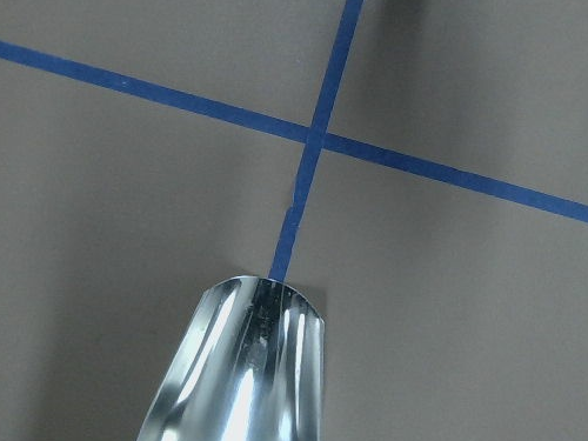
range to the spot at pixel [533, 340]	13 inches
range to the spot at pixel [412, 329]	13 inches
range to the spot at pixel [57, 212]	13 inches
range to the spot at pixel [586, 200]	13 inches
